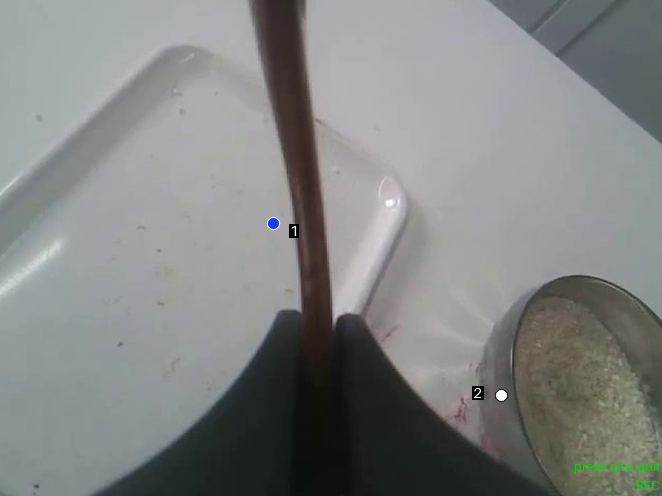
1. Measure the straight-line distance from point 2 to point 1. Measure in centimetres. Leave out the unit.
16.8
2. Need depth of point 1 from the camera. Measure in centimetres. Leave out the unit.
33.4
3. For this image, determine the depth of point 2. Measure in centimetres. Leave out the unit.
29.2
